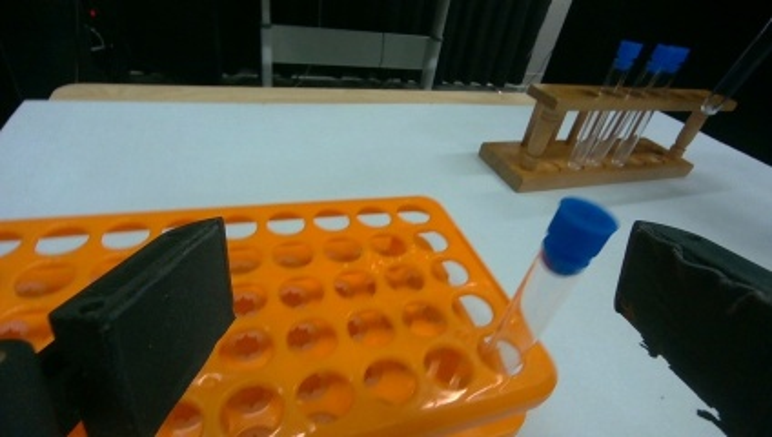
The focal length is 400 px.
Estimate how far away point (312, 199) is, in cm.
29.3
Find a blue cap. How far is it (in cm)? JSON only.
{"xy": [583, 226], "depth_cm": 10.7}
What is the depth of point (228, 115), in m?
0.379
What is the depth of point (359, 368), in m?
0.136
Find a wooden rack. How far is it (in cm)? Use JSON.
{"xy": [528, 161], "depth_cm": 34.7}
